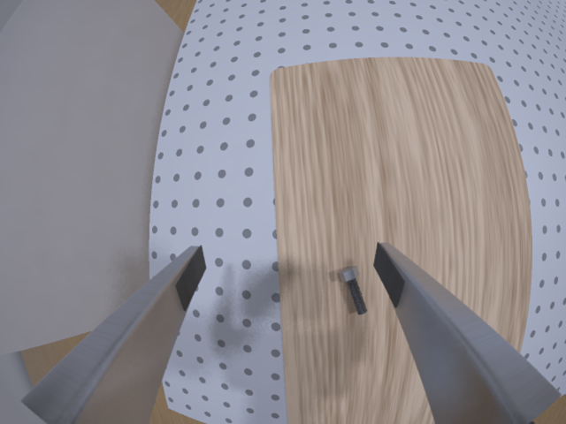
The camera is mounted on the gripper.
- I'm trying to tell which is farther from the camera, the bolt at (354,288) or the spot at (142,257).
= spot at (142,257)
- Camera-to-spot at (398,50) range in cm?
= 17.6
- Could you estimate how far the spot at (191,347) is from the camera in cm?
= 19.9
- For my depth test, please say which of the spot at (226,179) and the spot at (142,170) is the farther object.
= spot at (142,170)
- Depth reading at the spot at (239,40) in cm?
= 21.8
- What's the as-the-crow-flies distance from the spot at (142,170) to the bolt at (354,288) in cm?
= 60.9
